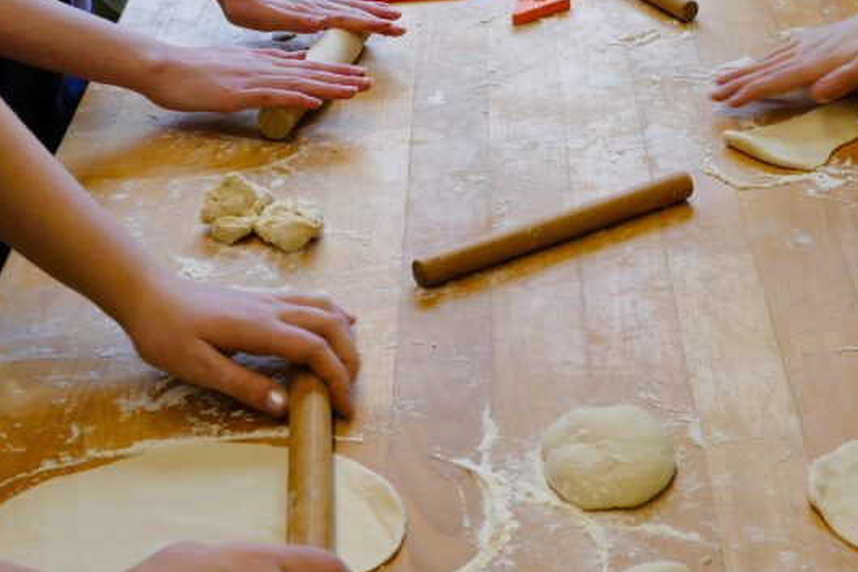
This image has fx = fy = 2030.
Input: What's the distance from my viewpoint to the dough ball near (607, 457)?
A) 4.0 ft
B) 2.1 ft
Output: A) 4.0 ft
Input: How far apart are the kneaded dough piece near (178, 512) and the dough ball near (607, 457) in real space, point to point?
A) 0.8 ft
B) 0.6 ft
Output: A) 0.8 ft
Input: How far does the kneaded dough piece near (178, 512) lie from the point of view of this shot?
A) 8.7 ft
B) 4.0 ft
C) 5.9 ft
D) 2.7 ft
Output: B) 4.0 ft
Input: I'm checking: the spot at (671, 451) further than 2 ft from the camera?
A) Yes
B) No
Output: A) Yes
